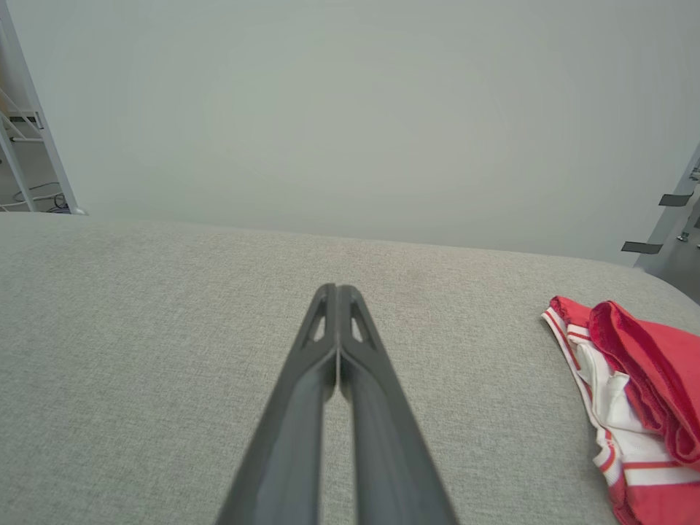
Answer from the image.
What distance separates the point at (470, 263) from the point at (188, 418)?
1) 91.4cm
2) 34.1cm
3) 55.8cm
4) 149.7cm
2) 34.1cm

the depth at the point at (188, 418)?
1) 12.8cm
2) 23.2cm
2) 23.2cm

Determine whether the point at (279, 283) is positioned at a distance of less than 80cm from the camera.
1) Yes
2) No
1) Yes

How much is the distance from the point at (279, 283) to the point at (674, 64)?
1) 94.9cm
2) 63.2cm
2) 63.2cm

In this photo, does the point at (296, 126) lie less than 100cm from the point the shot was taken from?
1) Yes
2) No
1) Yes

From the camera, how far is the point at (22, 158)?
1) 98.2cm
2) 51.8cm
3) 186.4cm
3) 186.4cm

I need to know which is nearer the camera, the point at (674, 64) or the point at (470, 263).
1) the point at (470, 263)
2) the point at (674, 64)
1) the point at (470, 263)

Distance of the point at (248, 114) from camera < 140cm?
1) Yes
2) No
1) Yes

